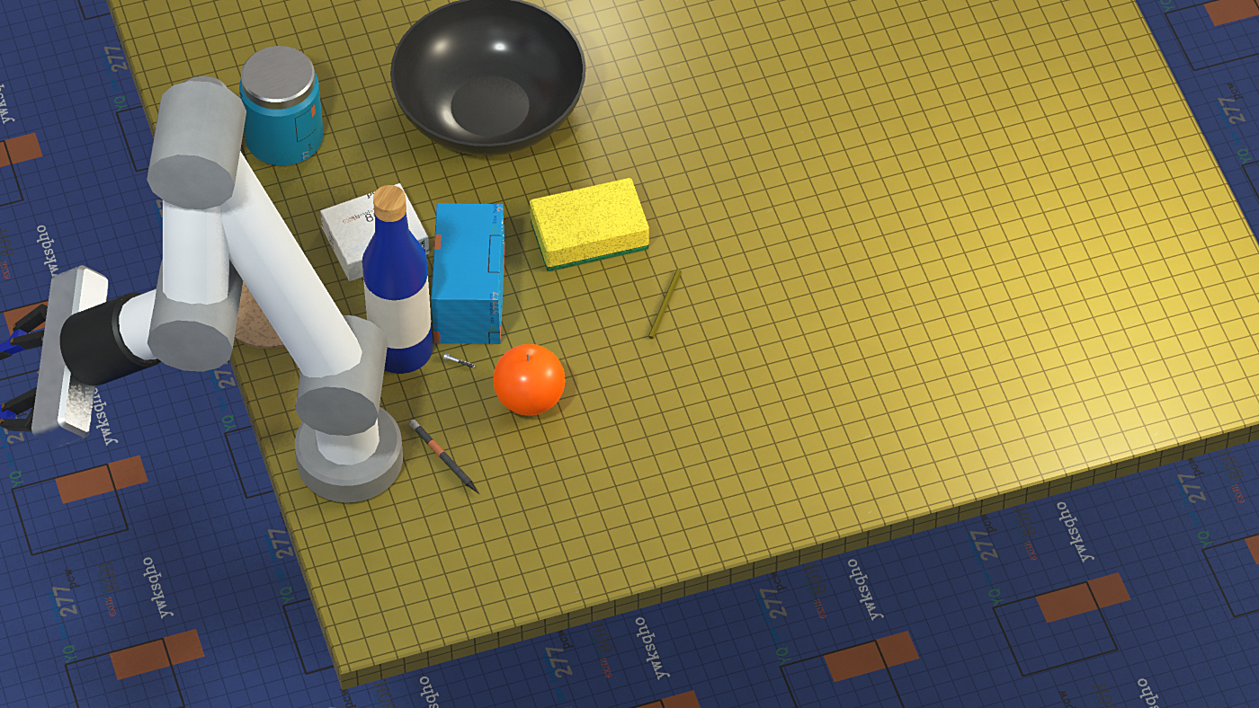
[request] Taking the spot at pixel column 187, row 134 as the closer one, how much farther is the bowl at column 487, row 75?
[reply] approximately 68 cm
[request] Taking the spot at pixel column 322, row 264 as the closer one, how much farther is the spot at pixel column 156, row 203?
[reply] approximately 108 cm
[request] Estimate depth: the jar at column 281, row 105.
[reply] approximately 484 cm
